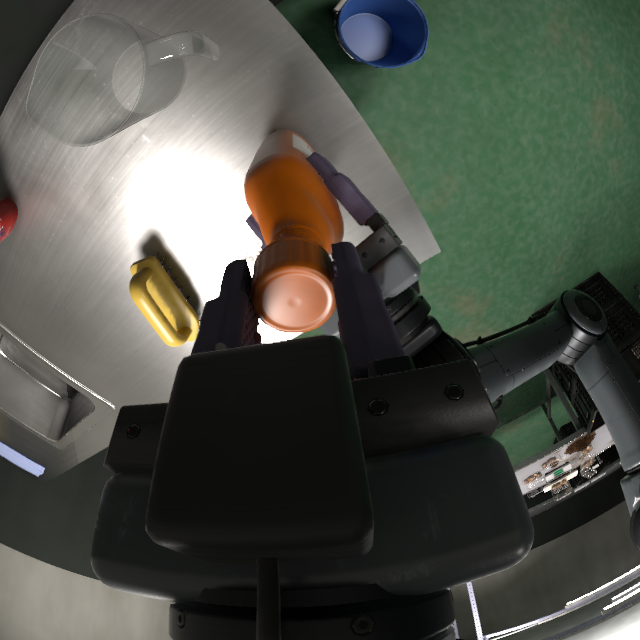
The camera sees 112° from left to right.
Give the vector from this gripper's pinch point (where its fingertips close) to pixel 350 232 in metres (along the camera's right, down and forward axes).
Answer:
(0.055, -0.100, 0.286)

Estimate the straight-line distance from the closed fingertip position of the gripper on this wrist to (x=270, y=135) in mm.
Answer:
257

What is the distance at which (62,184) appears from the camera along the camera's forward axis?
13.25 inches

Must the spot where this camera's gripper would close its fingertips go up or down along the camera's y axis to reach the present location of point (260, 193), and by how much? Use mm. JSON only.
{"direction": "up", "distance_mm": 67}

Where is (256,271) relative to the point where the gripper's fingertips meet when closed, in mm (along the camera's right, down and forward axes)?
(-15, 1, -16)

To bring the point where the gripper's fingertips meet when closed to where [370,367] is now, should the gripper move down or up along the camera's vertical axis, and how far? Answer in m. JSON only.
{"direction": "down", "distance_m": 0.035}

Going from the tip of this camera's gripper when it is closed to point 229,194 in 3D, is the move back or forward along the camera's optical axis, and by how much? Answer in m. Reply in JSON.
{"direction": "forward", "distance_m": 0.234}

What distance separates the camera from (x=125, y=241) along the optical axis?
0.413 m

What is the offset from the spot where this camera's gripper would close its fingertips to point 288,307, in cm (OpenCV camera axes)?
(-0.1, 1.6, -1.4)

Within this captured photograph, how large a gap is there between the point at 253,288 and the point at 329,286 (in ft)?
0.105

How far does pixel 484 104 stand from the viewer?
1039mm

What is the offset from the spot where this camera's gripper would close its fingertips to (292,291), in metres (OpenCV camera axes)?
(0.001, 0.010, -0.019)

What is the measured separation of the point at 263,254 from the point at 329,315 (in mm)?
41

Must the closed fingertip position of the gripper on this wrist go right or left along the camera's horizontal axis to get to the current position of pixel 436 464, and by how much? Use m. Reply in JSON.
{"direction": "right", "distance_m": 0.035}

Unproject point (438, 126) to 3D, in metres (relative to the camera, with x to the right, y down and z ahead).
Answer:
(0.486, -0.793, 1.115)

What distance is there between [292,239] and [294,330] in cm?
4.2

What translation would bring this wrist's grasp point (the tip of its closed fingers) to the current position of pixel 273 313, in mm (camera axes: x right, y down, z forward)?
(-8, 19, -12)

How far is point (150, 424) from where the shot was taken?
0.072 m

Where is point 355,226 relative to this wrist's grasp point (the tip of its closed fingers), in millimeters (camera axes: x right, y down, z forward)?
(62, -107, 281)

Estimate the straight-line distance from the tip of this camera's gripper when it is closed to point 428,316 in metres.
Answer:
0.160
